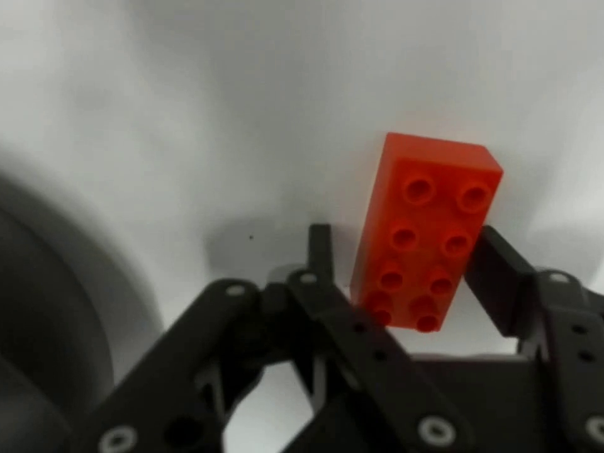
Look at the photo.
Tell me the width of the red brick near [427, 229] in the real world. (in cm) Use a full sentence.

The red brick near [427, 229] is approximately 3 centimeters in width.

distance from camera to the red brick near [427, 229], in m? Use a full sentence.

The red brick near [427, 229] sits 0.14 meters from the camera.

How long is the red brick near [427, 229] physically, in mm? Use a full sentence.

The actual length of the red brick near [427, 229] is close to 65 millimeters.

